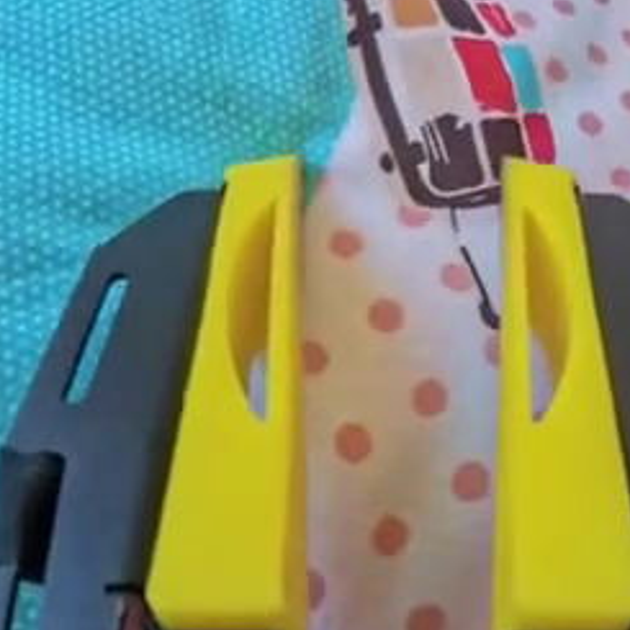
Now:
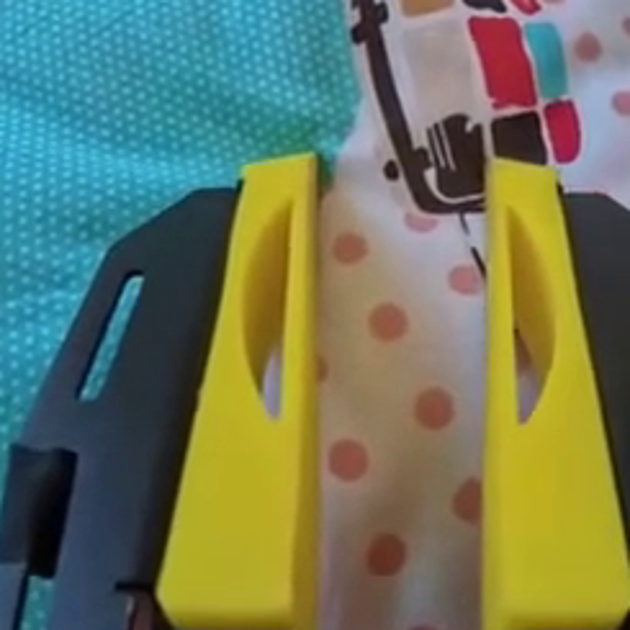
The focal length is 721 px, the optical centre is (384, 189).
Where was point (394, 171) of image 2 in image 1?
[389, 164]
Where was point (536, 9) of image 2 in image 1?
[510, 32]
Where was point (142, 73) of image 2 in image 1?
[148, 62]
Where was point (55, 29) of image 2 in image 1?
[59, 12]
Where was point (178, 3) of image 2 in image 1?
out of view
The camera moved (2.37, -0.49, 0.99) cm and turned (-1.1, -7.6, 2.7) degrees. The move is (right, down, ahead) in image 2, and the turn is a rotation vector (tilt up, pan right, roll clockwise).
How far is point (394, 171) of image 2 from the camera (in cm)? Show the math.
In image 1: (389, 164)
Lens distortion: small
With the camera's turn undone = (389, 164) rotated by (1.1, 7.6, -2.7) degrees = (484, 147)
Disparity in x = 484 - 394 = 90 px
Pixels from centre = 484 - 384 = 100 px
Depth = (focal length × move right - pixels from centre × move ahead) / disparity = (721 × 2.37 - 100 × 0.99) / 90 = (1708.77 - 99) / 90 = 1609.77 / 90 = 17.9 cm
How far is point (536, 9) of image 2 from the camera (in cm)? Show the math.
In image 1: (510, 32)
Lens distortion: small
With the camera's turn undone = (510, 32) rotated by (1.1, 7.6, -2.7) degrees = (604, 4)
Disparity in x = 604 - 536 = 68 px
Pixels from centre = 604 - 384 = 220 px
Depth = (focal length × move right - pixels from centre × move ahead) / disparity = (721 × 2.37 - 220 × 0.99) / 68 = (1708.77 - 217.8) / 68 = 1490.97 / 68 = 21.9 cm
